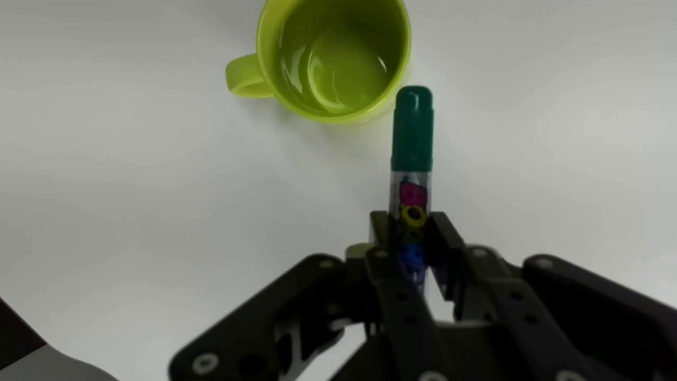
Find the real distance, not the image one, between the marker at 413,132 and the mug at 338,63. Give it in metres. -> Approximately 0.155 metres.
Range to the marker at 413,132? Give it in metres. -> Approximately 0.158 metres.
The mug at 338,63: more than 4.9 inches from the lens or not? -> Yes.
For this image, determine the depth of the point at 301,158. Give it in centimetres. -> Approximately 32.1 centimetres.
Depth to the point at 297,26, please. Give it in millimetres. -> Approximately 249 millimetres.
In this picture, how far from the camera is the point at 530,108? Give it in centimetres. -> Approximately 28.2 centimetres.
